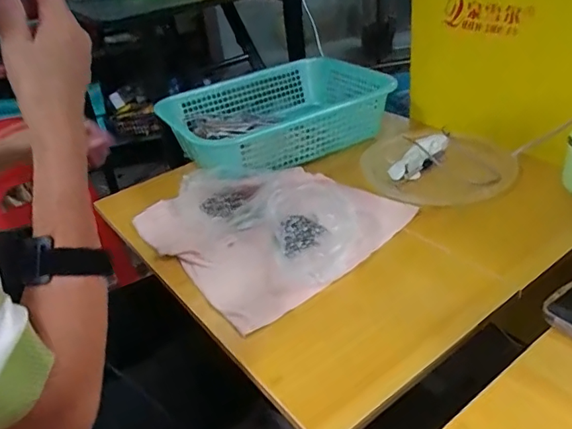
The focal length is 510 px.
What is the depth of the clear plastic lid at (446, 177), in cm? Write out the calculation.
Edges: (359, 163), (519, 172)
Physical size ≈ 25.9 cm
Apparent size = √((519 − 359)² + (172 − 163)²) = 160 px
Distance = focal length × physical size / apparent size = 510 × 25.9 / 160 = 82.6 cm
